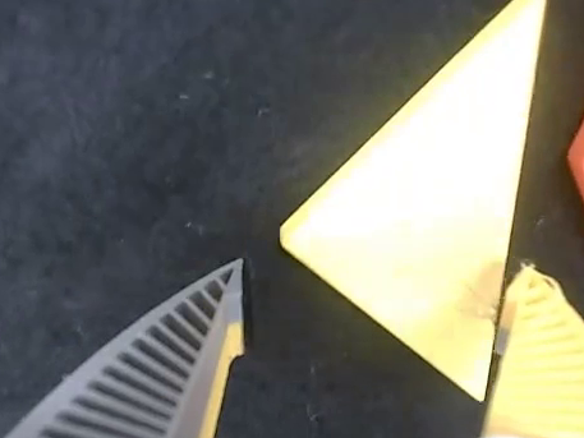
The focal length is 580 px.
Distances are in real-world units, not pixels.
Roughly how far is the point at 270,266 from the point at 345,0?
5.8 centimetres

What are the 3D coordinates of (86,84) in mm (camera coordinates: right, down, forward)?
(-38, -25, 107)

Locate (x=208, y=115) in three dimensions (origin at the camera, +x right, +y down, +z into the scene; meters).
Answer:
(-0.016, -0.020, 0.111)

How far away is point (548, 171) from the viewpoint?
0.13 meters

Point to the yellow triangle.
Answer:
(431,222)

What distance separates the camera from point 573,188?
130 mm

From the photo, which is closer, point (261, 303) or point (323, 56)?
point (323, 56)

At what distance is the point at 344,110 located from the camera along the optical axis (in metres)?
0.11

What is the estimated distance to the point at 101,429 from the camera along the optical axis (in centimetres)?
8.3

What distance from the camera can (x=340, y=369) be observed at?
0.14 m

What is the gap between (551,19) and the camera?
0.11m

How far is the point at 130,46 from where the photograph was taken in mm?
104

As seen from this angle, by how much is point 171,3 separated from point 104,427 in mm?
70

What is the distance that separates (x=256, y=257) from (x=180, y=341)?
3.1 centimetres

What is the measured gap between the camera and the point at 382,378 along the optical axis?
0.14 m

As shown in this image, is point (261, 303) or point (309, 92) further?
point (261, 303)

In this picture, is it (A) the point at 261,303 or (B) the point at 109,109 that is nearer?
(B) the point at 109,109
